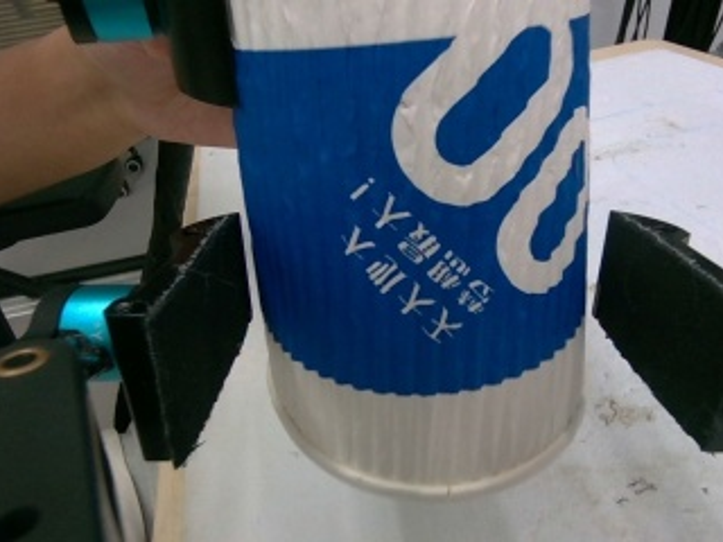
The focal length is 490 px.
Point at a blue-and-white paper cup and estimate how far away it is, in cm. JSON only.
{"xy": [412, 111], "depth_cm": 7.4}
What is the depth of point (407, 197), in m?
0.08
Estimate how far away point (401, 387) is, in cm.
9.1
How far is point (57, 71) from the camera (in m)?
0.23
